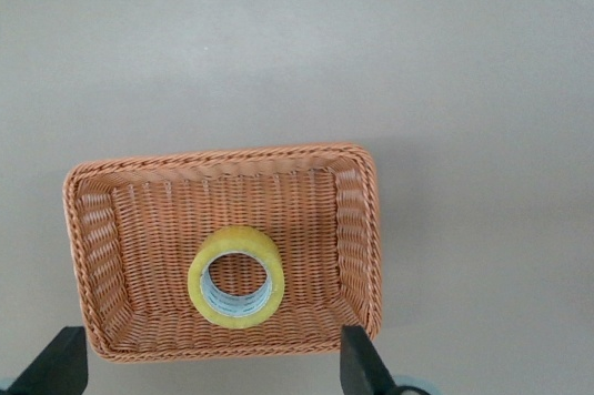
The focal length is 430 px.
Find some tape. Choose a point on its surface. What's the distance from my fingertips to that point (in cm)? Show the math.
Where the fingertips would meet: at (215, 336), depth ≈ 16.4 cm
Tape: at (224, 310), depth ≈ 50.5 cm
Ahead = object depth − fingertip depth = 50.5 − 16.4 = 34.1 cm
Right of the fingertips ≈ -1.0 cm
Down from the fingertips ≈ 9.8 cm
Distance = √(ahead² + right² + down²) = √(34.1² + (-1.0)² + 9.8²) = 35.5 cm
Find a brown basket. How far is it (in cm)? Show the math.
Position in the image: (141, 213)
Edge pixels: (74, 264), (379, 244)
Size in the image = √((379 − 74)² + (264 − 244)²) = 306 px
Actual size ≈ 34.3 cm
Distance from the camera = focal length × actual size / size in the image = 430 × 34.3 / 306 = 48.2 cm
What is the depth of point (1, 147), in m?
0.528
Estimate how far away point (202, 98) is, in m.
0.511
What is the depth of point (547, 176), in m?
0.517
